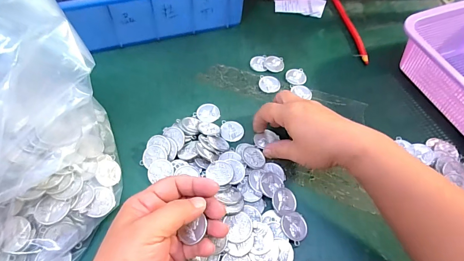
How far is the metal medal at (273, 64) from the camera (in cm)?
42.6
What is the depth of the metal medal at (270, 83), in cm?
40.5
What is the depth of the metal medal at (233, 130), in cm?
36.0
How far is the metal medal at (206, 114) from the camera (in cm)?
37.2
